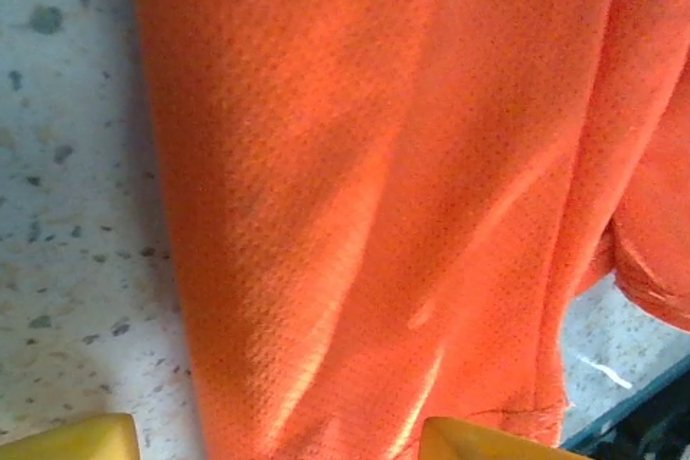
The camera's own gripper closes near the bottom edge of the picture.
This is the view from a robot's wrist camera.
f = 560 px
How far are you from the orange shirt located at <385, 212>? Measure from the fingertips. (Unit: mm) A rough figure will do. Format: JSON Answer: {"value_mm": 43}
